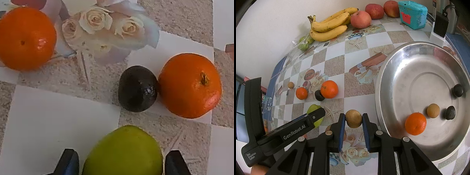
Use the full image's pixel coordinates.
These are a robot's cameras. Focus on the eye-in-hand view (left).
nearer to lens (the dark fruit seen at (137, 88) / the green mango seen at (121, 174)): green mango
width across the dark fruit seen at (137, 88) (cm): 2.3
